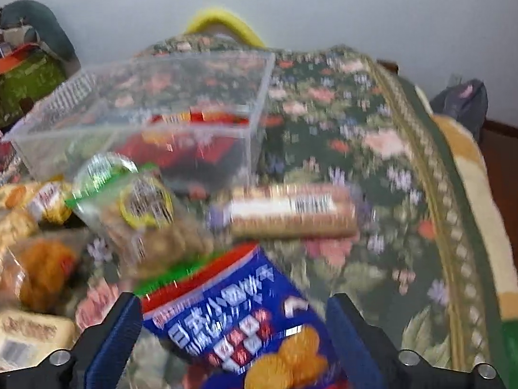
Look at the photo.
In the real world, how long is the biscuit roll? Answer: 114 mm.
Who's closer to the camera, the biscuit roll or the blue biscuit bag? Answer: The blue biscuit bag.
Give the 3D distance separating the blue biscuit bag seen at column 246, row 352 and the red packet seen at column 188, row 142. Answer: 149 mm.
